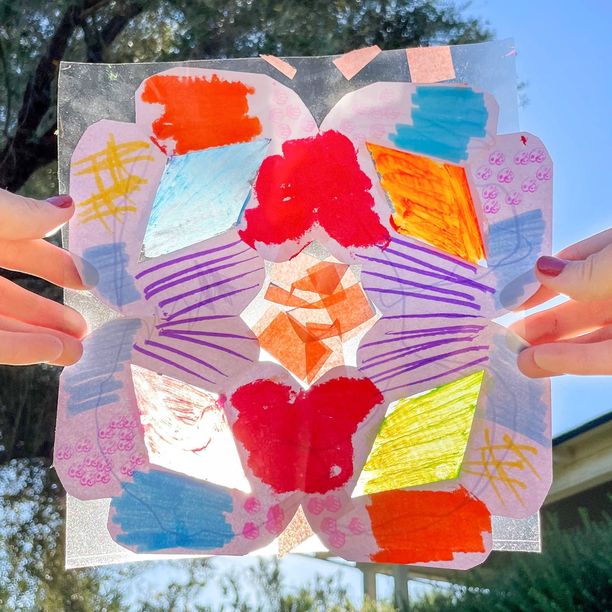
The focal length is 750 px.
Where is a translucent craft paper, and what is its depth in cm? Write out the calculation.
Location: (308, 321)
Edge pixels: (253, 75), (360, 560)
Apparent size = sqrt((360 - 253)**2 + (560 - 75)**2) = 497 px
Actual size ~ 22.5 cm
Distance from the camera = focal length * actual size / apparent size = 750 * 22.5 / 497 = 34.0 cm
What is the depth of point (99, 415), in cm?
33.7
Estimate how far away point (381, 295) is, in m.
0.345
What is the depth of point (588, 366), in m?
0.314
